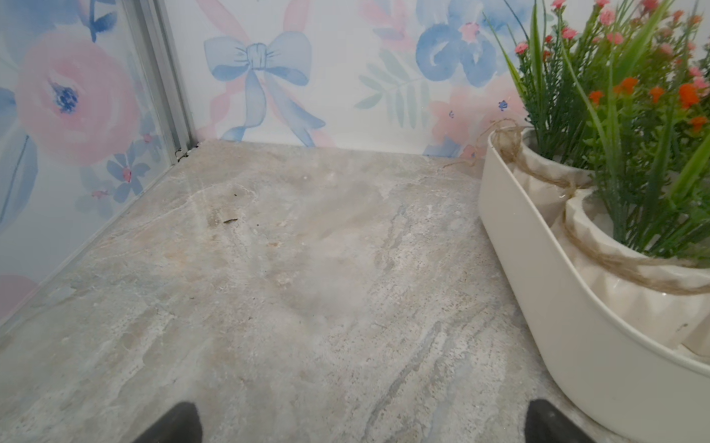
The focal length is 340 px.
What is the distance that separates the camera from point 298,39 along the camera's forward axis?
1.398 ft

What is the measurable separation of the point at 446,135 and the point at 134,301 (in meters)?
0.401

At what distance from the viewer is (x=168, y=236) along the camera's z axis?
30.2 centimetres

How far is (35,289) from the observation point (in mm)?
314

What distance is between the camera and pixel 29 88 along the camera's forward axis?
30.3 centimetres

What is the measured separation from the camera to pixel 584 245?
7.17 inches

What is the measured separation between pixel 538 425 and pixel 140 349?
0.744ft

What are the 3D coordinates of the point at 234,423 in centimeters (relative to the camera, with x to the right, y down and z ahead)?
(-6.5, 10.2, 18.2)

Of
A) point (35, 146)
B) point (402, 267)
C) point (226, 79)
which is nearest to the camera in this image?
point (402, 267)

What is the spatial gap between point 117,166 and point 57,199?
0.084 m

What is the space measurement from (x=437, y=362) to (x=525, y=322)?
76 mm

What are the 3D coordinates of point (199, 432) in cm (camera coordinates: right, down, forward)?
(-4.4, 5.6, 9.5)

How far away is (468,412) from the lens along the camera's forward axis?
0.188m

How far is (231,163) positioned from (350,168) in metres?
0.144

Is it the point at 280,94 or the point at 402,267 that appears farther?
the point at 280,94

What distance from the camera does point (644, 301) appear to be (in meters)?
0.170

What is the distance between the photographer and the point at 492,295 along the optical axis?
10.06 inches

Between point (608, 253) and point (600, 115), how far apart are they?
86 mm

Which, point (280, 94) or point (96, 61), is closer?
point (96, 61)

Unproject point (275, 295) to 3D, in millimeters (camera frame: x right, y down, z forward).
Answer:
(-59, 52, 252)

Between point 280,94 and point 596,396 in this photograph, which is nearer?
point 596,396

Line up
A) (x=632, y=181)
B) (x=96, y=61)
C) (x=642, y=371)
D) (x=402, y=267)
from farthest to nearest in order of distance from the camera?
(x=96, y=61) > (x=402, y=267) > (x=632, y=181) > (x=642, y=371)

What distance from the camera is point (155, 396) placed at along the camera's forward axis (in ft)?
0.633
